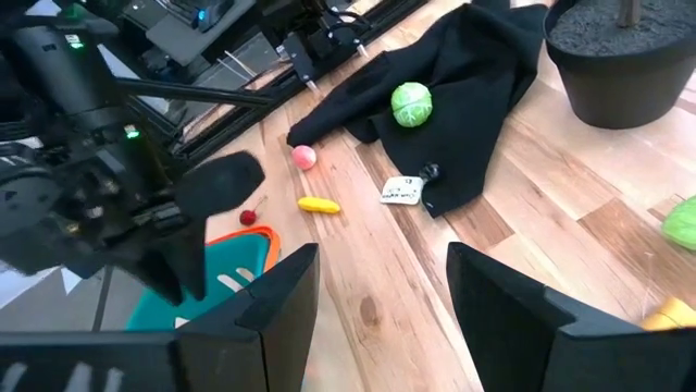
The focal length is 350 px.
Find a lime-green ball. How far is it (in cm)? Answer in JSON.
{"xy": [411, 99], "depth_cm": 42.2}
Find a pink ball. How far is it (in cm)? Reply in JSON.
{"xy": [302, 152], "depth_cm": 49.7}
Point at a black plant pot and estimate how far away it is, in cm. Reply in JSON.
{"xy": [624, 87], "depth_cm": 27.4}
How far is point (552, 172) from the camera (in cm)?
33.1
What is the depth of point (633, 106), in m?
0.292
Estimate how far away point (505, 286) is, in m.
0.074
